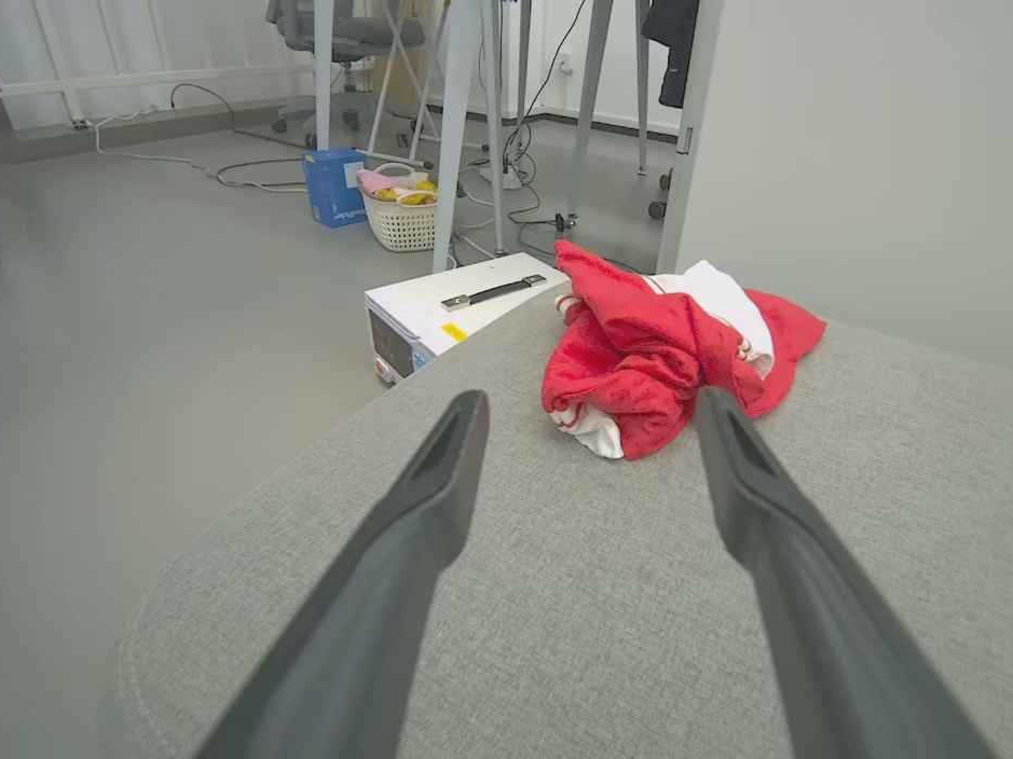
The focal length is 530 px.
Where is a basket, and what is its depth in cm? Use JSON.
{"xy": [401, 222], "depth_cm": 131.9}
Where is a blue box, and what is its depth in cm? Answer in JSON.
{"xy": [334, 165], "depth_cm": 141.0}
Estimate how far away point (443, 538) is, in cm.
8.2
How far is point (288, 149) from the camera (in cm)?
215.1
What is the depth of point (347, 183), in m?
1.452
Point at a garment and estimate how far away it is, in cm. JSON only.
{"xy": [645, 348], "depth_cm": 29.4}
